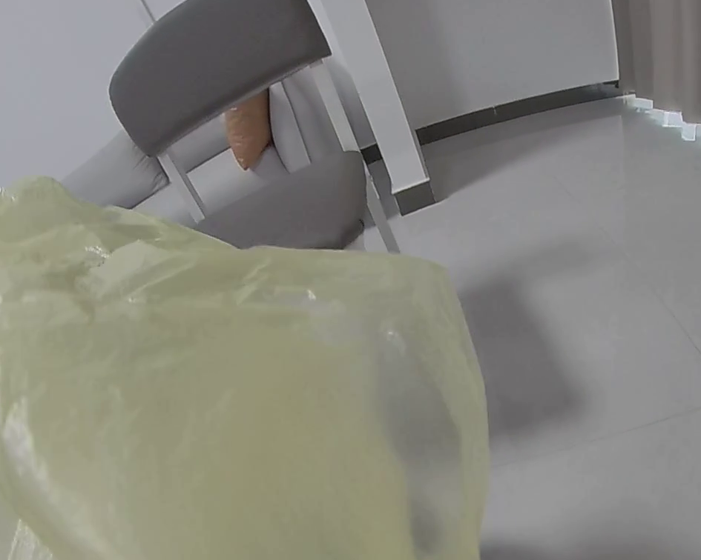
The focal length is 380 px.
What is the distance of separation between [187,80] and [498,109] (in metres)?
1.642

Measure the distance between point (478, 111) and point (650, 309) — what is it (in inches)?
59.89

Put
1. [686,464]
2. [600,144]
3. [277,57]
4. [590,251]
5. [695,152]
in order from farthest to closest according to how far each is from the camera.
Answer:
[600,144] → [695,152] → [590,251] → [277,57] → [686,464]

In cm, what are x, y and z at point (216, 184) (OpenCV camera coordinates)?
(-46.4, -33.9, 137.1)

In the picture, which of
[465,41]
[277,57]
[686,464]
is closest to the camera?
[686,464]

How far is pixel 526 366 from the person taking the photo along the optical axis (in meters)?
0.688

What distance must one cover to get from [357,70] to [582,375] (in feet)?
3.578

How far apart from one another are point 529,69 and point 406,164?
3.241 feet

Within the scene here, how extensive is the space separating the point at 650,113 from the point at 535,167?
78.6cm

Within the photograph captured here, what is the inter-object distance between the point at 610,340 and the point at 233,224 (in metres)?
0.718

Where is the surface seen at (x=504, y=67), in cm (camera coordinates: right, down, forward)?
(68.2, -106.6, 173.1)

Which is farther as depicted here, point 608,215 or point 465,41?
point 465,41

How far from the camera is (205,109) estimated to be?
694mm

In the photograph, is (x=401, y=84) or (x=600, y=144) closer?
(x=600, y=144)

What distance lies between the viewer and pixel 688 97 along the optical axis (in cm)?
113.9

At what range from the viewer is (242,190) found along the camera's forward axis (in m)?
1.344

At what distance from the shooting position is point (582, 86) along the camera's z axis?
172.6 centimetres

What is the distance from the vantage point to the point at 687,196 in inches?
35.21

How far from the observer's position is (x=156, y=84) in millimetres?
670

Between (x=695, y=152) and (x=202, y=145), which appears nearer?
(x=695, y=152)

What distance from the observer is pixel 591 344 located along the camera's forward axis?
65.4cm

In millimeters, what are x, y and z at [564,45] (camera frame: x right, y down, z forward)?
(950, -1208, 1624)

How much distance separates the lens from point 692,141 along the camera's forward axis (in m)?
1.144
